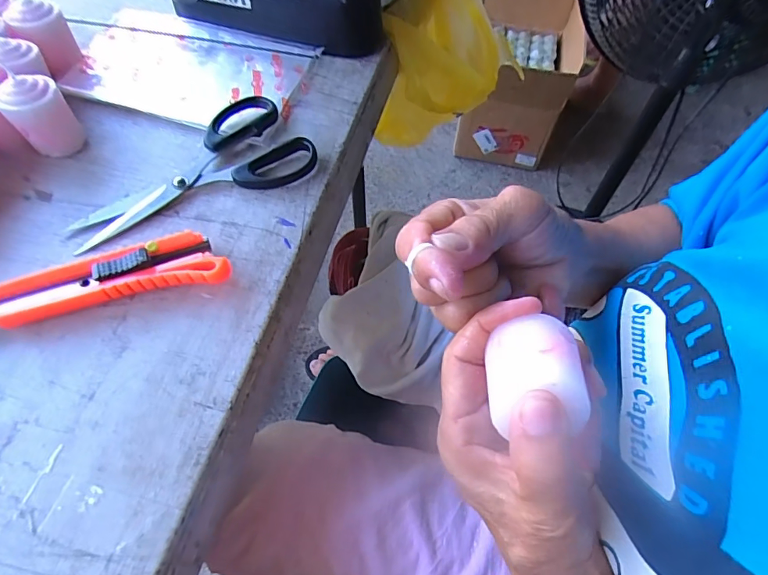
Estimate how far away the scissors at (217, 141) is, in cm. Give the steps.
Edges: (67, 230), (315, 148)
Physical size across the view ≈ 18.6 cm
Size in pixels = √((315 - 67)² + (230 - 148)²) = 261 px
Focal length ≈ 430 px
Depth = focal length · physical size / size in pixels = 430 · 18.6 / 261 = 30.6 cm
